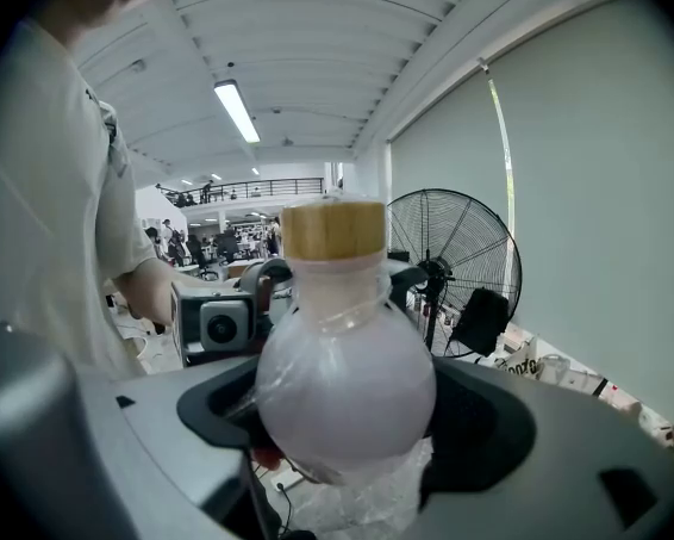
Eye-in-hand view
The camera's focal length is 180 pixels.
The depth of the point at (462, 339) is 1.183 m.
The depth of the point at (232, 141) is 2.316 m.
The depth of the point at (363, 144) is 2.709 m.
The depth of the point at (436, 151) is 1.432 m.
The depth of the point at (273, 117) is 1.920 m.
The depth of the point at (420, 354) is 0.063 m.
